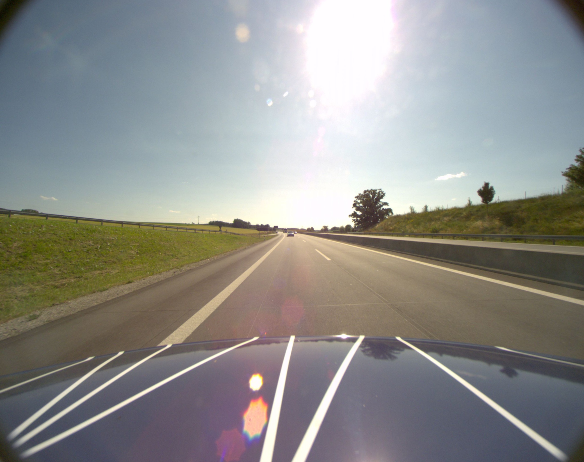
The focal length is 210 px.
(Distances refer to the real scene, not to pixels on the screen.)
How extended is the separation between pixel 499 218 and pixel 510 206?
306 centimetres

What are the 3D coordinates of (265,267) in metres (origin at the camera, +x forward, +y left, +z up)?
(9.60, 1.27, -1.58)

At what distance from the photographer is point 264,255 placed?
568 inches

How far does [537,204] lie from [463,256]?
2871 centimetres

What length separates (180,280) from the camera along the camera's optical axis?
7.39 meters

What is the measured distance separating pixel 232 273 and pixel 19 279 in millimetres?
7114

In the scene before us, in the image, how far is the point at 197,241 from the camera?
74.1 ft

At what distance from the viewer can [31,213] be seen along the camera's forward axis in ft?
54.9

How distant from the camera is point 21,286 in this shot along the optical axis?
6853 millimetres

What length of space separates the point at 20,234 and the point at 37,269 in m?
2.84

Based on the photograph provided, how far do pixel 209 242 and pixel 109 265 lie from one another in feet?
47.3

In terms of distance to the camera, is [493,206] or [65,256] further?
[493,206]

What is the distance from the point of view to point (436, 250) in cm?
945

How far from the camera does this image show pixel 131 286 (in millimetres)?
6869

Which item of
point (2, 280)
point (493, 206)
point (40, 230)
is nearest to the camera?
point (2, 280)

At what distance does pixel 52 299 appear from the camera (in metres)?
6.41

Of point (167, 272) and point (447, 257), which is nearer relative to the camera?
point (447, 257)

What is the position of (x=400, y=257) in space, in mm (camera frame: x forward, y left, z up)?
(10934, -5724, -1311)

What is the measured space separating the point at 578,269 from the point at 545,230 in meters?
24.6

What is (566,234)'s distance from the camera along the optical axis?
18617 millimetres

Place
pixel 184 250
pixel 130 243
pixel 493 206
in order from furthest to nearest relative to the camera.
pixel 493 206, pixel 184 250, pixel 130 243

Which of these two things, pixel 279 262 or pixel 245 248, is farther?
pixel 245 248

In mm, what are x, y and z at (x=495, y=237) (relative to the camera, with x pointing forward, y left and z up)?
(24506, -24135, -545)
